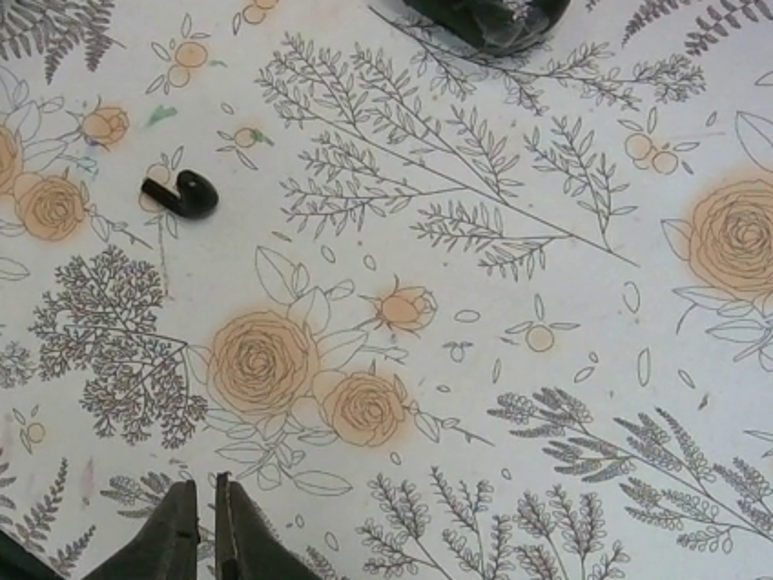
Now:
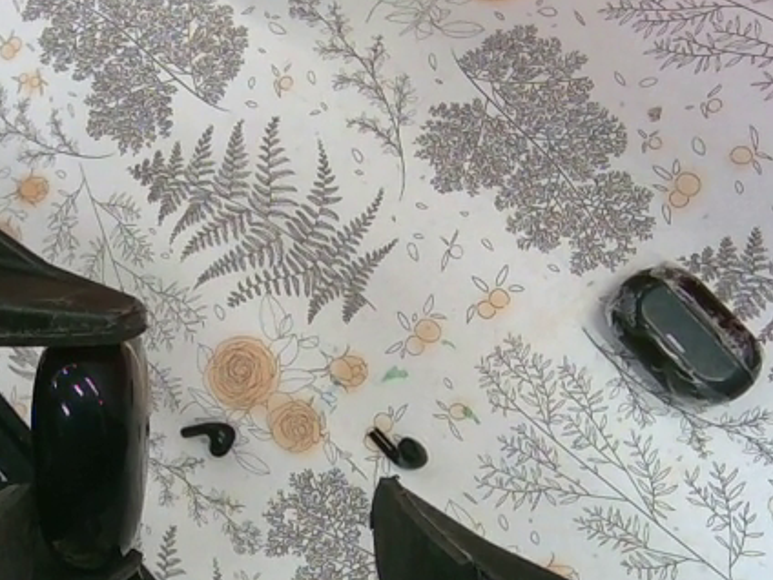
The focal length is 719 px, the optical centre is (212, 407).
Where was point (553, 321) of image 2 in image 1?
[333, 8]
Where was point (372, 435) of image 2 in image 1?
[148, 189]
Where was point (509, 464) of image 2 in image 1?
[319, 182]
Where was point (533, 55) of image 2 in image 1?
out of view
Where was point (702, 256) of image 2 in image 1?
out of view
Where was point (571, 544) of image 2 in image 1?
[414, 258]
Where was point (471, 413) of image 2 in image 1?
[261, 135]
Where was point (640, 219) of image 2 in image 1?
out of view
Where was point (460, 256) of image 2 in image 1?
out of view
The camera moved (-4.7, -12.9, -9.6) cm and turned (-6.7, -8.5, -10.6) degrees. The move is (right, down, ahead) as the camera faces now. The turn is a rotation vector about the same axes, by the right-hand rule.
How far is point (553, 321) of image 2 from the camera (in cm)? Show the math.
In image 1: (333, 8)
Lens distortion: small
Without the rotation = (333, 8) rotated by (6.7, 8.5, 10.6) degrees = (550, -88)
Disparity in y = -88 - 321 = -409 px
Pixels from centre = -88 - 407 = -495 px
Depth = (focal length * move down - pixels from centre * move ahead) / disparity = (719 * (-12.9) - (-495) * (-9.6)) / (-409) = (-9275.1 - 4752) / (-409) = -14027.1 / (-409) = 34.3 cm
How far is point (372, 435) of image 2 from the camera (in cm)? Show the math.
In image 1: (148, 189)
Lens distortion: small
Without the rotation = (148, 189) rotated by (6.7, 8.5, 10.6) degrees = (305, 95)
Disparity in y = 95 - 435 = -340 px
Pixels from centre = 95 - 407 = -312 px
Depth = (focal length * move down - pixels from centre * move ahead) / disparity = (719 * (-12.9) - (-312) * (-9.6)) / (-340) = (-9275.1 - 2995.2) / (-340) = -12270.3 / (-340) = 36.1 cm
